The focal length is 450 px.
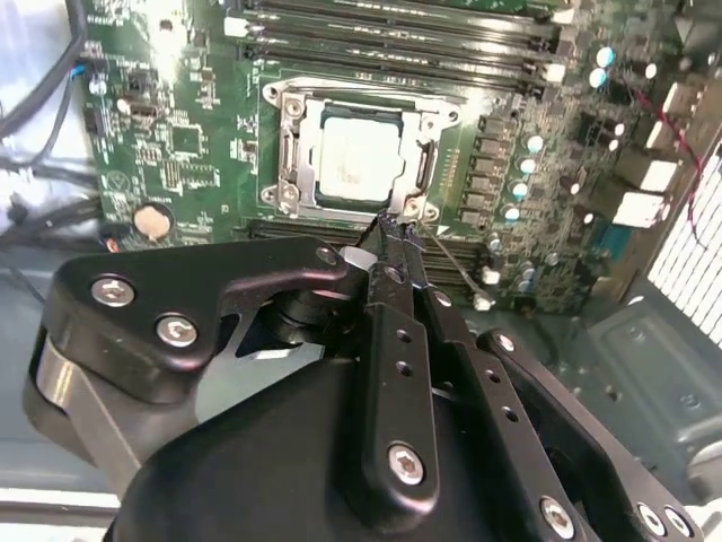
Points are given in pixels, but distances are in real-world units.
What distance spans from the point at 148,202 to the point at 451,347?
215 mm

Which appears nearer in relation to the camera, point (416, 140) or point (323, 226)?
point (416, 140)

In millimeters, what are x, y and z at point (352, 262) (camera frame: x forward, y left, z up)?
(126, 2, 2)

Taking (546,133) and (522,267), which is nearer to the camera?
(546,133)

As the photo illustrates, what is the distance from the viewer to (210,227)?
10.42 inches

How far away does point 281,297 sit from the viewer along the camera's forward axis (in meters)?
0.107

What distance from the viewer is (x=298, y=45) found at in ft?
0.697

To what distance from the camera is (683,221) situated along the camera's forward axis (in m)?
0.221

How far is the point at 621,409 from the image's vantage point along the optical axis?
212mm

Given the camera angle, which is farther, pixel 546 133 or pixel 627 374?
pixel 546 133

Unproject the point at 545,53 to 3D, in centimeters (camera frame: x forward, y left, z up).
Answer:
(20.8, -8.8, 10.1)

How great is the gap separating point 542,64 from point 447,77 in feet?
0.145

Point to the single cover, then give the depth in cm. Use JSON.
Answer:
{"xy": [361, 93], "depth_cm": 22.4}

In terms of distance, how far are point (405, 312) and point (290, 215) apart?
16.5cm

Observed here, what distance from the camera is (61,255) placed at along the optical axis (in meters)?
0.287

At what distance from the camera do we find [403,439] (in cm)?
6.5

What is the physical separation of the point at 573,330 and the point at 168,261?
0.811 ft

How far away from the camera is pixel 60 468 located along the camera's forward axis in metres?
0.162

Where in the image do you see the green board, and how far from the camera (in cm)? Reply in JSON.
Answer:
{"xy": [182, 169], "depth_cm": 24.6}
